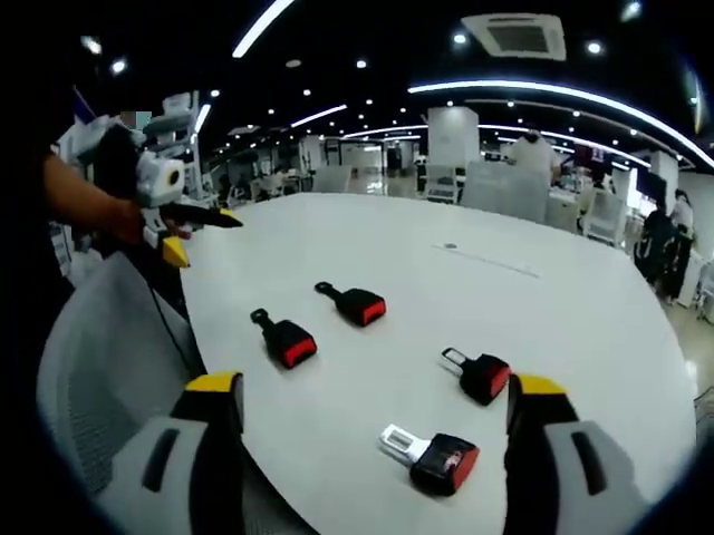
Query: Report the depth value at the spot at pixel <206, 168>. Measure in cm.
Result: The spot at pixel <206, 168> sits about 517.8cm away.
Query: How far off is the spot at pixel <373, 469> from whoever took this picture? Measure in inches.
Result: 5.9in, roughly.
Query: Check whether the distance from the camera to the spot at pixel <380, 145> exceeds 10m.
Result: No.
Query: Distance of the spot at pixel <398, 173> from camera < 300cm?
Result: No.
